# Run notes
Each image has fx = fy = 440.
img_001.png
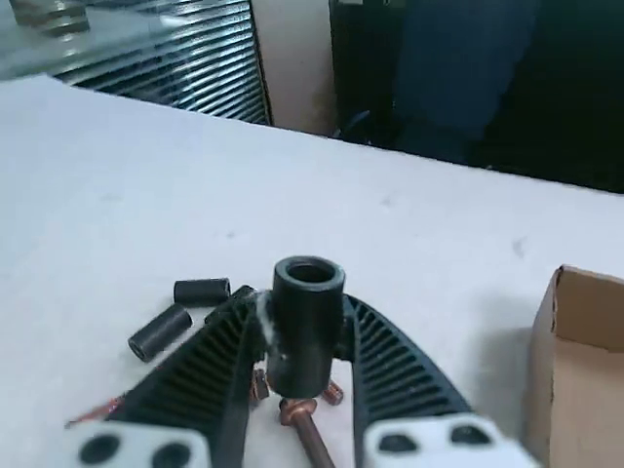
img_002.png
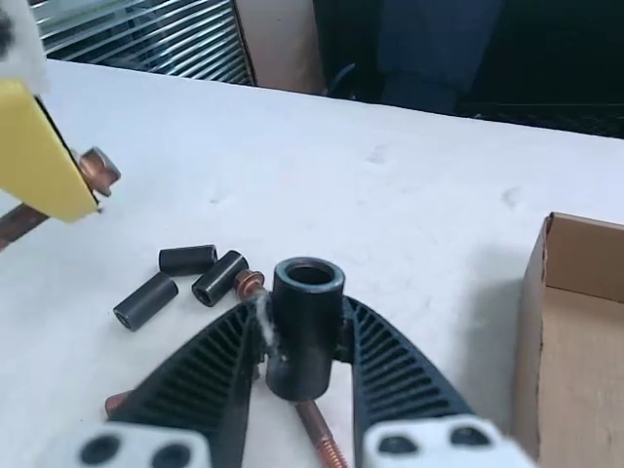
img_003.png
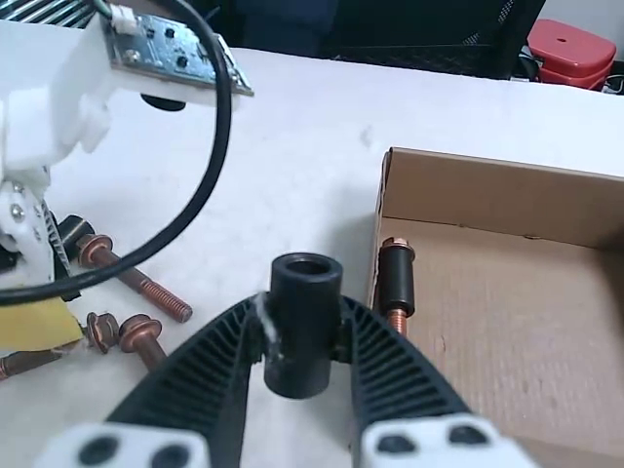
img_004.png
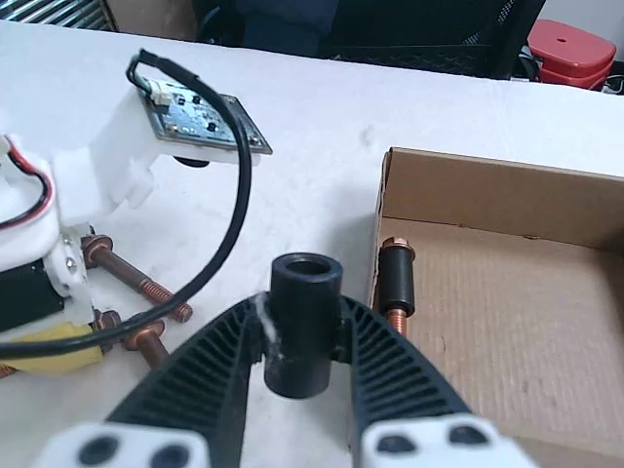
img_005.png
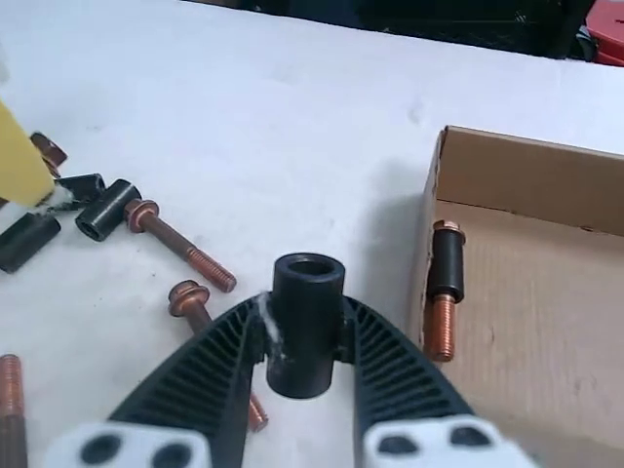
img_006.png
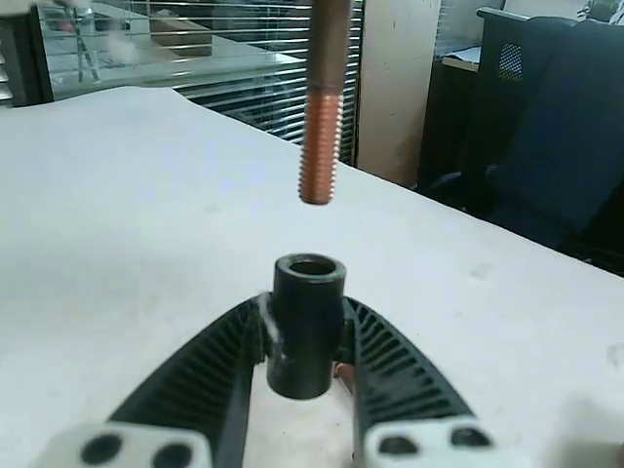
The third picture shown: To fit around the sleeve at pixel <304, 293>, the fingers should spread 22mm.
